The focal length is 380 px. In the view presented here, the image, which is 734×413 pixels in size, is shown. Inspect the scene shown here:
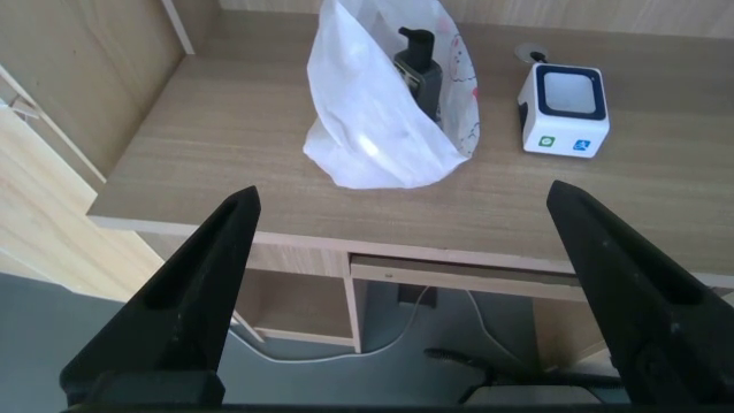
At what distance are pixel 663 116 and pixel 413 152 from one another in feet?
1.329

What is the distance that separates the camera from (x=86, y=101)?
479mm

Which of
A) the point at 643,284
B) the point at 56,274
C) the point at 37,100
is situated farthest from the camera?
the point at 56,274

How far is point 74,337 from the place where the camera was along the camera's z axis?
1088 mm

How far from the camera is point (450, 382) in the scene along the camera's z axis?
3.223 ft

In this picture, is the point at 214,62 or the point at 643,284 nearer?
the point at 643,284

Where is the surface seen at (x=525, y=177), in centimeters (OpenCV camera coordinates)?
(20.0, -3.6, 48.8)

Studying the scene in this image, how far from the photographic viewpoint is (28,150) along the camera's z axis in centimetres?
46.6

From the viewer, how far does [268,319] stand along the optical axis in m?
0.962

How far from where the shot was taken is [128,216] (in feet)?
1.477

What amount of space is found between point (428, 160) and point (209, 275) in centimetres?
35.5

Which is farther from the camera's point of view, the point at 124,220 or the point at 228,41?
the point at 228,41

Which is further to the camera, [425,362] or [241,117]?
[425,362]

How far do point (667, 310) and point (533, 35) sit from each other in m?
0.705

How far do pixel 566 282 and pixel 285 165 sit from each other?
0.391 m

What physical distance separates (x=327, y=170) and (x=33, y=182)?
428 mm

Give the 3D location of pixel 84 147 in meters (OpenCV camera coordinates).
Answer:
(-0.361, -0.075, 0.488)

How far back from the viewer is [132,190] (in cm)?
47.1

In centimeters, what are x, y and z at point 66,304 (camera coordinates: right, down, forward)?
(-91.1, 29.6, 114.6)

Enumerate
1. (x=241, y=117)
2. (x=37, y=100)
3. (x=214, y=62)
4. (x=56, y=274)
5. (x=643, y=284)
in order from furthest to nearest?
(x=56, y=274) > (x=214, y=62) > (x=241, y=117) > (x=37, y=100) > (x=643, y=284)

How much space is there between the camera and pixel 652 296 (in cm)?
8.2

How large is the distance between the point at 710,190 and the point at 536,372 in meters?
0.686

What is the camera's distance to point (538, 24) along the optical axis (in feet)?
2.203
